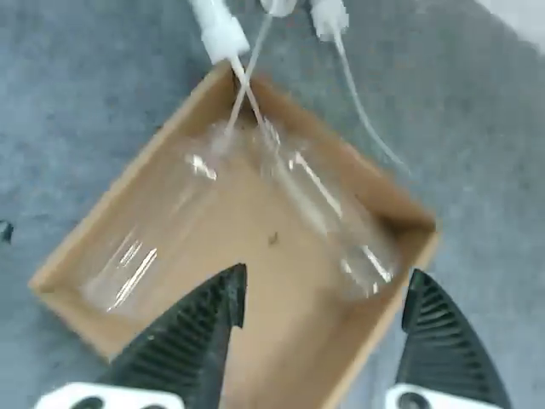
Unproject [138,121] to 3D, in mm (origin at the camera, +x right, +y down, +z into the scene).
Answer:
(-90, -52, 240)

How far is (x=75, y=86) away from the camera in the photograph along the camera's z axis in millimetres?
239

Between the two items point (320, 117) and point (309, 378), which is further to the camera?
point (320, 117)

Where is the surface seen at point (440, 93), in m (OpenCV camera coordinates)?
(0.110, -0.078, 0.268)

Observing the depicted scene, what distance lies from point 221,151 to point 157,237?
0.217ft

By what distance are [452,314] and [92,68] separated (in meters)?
0.24

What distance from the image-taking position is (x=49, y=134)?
233 millimetres

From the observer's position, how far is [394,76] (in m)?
0.27

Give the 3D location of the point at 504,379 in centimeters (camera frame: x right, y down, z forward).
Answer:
(14.4, 11.3, 24.9)

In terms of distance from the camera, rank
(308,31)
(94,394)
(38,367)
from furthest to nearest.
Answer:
(308,31)
(38,367)
(94,394)

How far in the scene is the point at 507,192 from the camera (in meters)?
0.27

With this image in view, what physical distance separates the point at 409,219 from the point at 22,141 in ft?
0.78

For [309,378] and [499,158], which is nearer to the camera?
[309,378]

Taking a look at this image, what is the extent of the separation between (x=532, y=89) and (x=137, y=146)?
27.8 centimetres

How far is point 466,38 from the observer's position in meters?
0.28

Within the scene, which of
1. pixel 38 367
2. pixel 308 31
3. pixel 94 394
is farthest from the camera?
pixel 308 31

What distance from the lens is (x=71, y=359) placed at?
21.7cm

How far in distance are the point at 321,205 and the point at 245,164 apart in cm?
5.6

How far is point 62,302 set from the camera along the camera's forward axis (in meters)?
0.20

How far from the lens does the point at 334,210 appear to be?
248mm

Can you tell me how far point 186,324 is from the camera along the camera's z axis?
9.5cm

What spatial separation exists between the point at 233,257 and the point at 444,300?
15.2cm

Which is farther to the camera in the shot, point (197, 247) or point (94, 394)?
point (197, 247)
